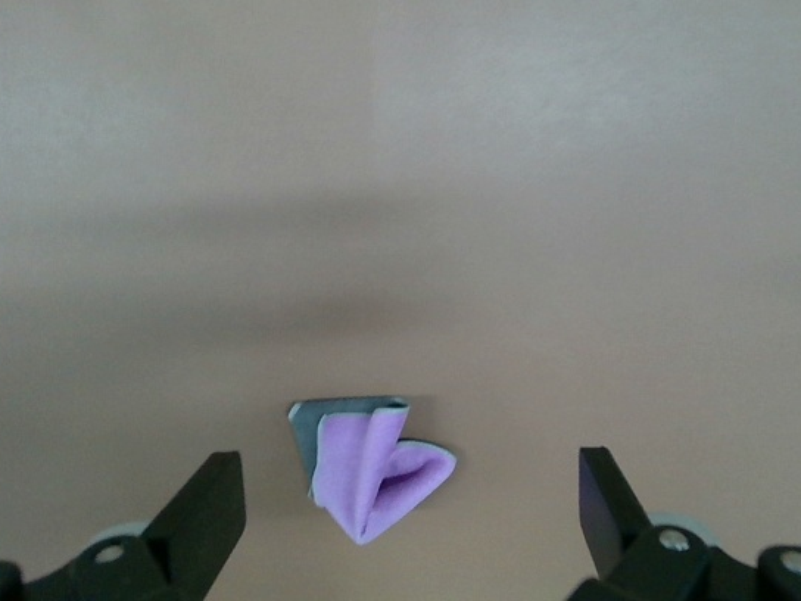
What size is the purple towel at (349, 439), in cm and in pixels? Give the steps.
Real span ≈ 14.0 cm
Opposite edges: (315, 401), (412, 510)
Span in pixels = √((412 − 315)² + (510 − 401)²) = 146 px
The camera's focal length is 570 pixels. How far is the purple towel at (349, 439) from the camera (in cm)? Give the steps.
Depth = focal length × real span ÷ span in pixels = 570 × 14.0 ÷ 146 = 54.7 cm
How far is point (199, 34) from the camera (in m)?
0.491
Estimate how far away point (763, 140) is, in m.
0.511
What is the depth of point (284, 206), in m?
0.521
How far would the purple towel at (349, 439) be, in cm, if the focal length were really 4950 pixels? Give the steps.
Depth = focal length × real span ÷ span in pixels = 4950 × 14.0 ÷ 146 = 474.7 cm
